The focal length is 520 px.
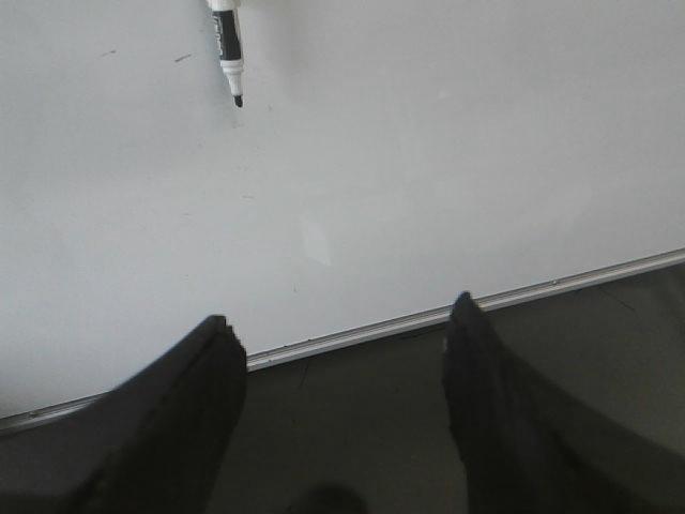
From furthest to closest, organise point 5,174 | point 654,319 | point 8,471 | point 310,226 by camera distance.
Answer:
point 654,319, point 310,226, point 5,174, point 8,471

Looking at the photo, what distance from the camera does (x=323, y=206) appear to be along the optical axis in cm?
41.3

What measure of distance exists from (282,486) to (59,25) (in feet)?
3.168

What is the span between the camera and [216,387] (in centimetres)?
10.3

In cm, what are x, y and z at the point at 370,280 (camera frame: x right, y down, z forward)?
(2.4, 4.1, 45.7)

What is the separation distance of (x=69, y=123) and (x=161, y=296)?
0.148m

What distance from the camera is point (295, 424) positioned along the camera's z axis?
1.111 metres

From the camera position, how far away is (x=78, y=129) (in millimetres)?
347

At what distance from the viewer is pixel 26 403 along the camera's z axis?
0.446 metres

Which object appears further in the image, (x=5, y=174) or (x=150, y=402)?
(x=5, y=174)

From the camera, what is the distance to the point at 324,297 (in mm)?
456

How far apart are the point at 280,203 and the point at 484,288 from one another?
21.1cm

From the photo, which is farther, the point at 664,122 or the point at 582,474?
the point at 664,122

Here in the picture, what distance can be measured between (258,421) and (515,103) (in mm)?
923

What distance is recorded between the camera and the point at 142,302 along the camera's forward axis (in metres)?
0.421

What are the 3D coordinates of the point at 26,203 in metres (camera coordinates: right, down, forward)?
(-0.218, -0.020, 0.364)

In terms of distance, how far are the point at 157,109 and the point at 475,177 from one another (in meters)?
0.246

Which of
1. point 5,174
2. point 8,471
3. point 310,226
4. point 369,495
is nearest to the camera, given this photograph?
point 8,471

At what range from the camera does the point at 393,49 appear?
365 mm

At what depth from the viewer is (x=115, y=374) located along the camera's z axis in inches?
17.77

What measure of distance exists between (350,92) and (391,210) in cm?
10.3

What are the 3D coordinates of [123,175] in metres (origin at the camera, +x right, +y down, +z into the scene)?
(-0.154, -0.041, 0.369)

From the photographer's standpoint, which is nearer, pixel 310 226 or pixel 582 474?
pixel 582 474
